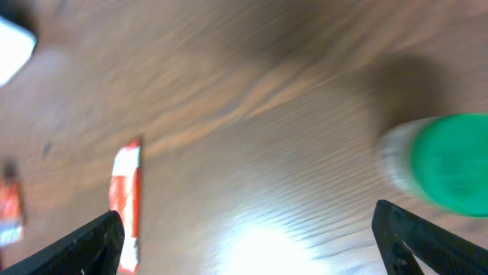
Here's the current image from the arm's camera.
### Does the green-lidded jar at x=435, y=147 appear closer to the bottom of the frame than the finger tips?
No.

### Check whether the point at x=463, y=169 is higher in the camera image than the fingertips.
Yes.

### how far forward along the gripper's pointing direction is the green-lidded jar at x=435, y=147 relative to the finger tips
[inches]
2.5 in.

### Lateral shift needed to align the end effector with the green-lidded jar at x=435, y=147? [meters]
0.120 m to the right.

